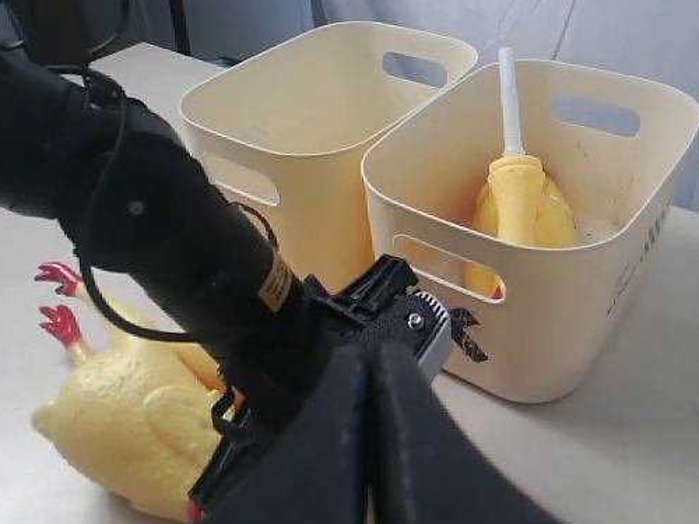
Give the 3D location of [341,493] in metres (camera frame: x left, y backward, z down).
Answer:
(0.001, -0.075, 0.024)

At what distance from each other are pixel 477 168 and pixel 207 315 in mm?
352

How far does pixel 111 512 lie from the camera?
42.9 cm

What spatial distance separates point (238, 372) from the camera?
0.318 meters

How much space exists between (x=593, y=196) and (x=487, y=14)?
12.67 inches

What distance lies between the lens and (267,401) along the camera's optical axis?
317mm

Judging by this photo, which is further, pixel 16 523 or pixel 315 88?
pixel 315 88

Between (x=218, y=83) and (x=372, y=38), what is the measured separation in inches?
6.92

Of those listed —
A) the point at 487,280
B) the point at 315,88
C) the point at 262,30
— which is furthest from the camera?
the point at 262,30

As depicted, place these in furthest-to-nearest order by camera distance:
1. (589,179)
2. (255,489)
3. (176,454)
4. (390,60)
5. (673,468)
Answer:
(390,60) > (589,179) > (673,468) > (176,454) > (255,489)

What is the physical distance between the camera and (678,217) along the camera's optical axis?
614mm

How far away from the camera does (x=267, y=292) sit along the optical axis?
308mm

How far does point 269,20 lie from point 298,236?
0.935 meters

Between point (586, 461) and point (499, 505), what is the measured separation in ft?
1.286

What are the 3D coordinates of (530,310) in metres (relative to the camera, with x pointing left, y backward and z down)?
(-0.105, -0.398, 0.028)

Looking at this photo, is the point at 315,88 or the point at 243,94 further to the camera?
the point at 315,88

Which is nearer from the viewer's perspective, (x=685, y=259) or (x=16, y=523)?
(x=16, y=523)

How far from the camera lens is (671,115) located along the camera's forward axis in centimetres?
50.9

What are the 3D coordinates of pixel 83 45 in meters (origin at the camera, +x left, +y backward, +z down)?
(0.776, -2.008, -0.633)

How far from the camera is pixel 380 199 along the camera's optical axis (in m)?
0.421

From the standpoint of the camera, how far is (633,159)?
558mm

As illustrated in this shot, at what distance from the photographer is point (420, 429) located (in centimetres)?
8.9

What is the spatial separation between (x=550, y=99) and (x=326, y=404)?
53.8 cm
